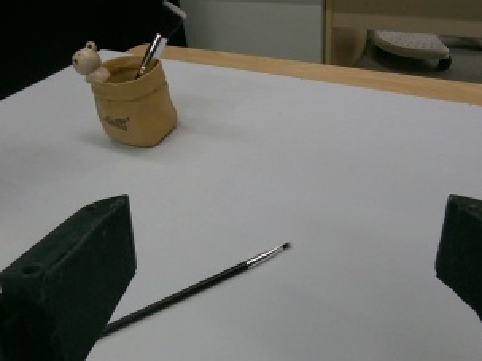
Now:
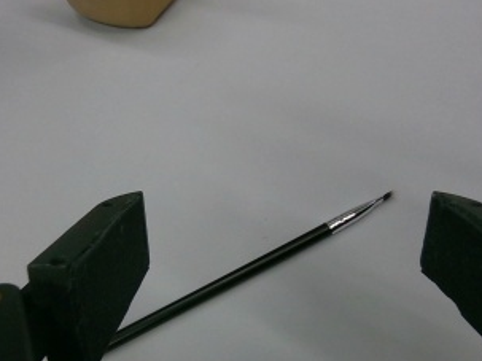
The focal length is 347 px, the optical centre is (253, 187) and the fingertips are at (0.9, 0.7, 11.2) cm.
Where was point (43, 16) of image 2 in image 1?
[89, 140]
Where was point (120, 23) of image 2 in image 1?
[136, 143]
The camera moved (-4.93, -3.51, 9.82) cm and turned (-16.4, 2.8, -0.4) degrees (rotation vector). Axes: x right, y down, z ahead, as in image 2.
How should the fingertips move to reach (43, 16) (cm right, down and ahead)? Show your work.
In image 1: (89, 140)
Lens distortion: small, but the point shifts too little to triangulate reliably
Depth ≈ 26.4 cm
Right of the camera ≈ -16.2 cm
Down from the camera ≈ -13.1 cm
Offset = (right, down, depth) − fingertips = (-16.2, -13.1, 26.4) − (0.9, 0.7, 11.2) = (-17.1, -13.8, 15.2) cm
Would the fingertips close on that exact spot? no
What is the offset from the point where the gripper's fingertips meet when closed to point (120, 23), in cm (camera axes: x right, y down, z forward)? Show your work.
In image 1: (136, 143)
Lens distortion: small, but the point shifts too little to triangulate reliably
Depth ≈ 24.0 cm
Right of the camera ≈ -9.3 cm
Down from the camera ≈ -11.5 cm
Offset = (right, down, depth) − fingertips = (-9.3, -11.5, 24.0) − (0.9, 0.7, 11.2) = (-10.2, -12.2, 12.8) cm
Would the fingertips close on that exact spot? no
